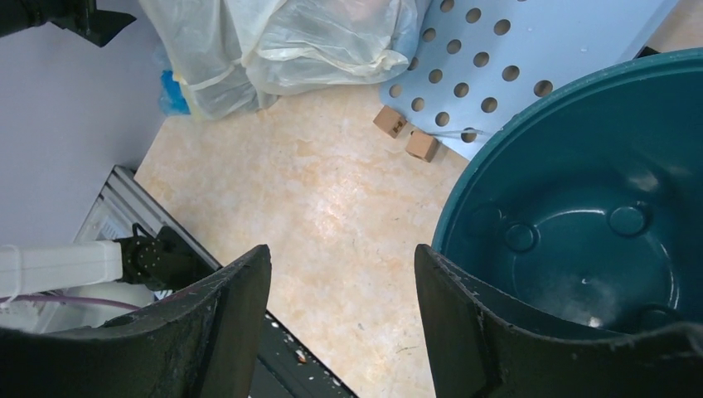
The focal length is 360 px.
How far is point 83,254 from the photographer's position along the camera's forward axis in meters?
0.47

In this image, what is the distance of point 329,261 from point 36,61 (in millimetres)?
562

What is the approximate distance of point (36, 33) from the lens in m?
0.54

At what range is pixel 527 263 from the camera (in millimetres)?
422

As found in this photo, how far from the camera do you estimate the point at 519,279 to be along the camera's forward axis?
1.388 feet

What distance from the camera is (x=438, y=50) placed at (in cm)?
48.0

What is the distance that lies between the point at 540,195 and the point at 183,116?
634mm

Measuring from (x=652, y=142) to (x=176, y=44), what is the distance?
0.54 meters

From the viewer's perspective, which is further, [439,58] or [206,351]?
[439,58]

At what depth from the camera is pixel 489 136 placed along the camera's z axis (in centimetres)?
43.9

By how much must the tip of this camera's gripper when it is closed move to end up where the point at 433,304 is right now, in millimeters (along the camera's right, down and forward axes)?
(31, 13, -32)

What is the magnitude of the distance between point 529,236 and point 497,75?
0.20 m

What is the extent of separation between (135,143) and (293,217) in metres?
0.44

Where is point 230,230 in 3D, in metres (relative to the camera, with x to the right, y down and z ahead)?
(-0.208, 0.050, 0.610)

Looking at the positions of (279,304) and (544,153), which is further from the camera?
(279,304)

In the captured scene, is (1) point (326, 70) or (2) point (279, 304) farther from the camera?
(2) point (279, 304)

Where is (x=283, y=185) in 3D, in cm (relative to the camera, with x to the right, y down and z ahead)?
(-11.1, -2.6, 58.0)

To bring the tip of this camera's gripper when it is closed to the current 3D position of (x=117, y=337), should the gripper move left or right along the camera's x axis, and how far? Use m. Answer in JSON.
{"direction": "left", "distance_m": 0.033}

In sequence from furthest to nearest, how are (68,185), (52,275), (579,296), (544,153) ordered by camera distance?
(68,185) > (52,275) > (579,296) > (544,153)

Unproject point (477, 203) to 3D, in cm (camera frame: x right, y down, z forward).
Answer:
(8.2, 0.1, 23.2)

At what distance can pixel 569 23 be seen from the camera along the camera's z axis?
1.299 ft

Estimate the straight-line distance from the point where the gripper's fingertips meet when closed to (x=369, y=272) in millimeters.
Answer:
364

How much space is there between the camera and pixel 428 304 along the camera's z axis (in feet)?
0.41

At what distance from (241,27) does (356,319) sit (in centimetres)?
40.0

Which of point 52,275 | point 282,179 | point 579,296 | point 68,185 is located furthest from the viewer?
point 68,185

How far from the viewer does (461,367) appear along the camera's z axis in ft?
0.29

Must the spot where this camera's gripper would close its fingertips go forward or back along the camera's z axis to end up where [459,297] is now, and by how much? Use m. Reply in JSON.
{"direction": "back", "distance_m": 0.058}
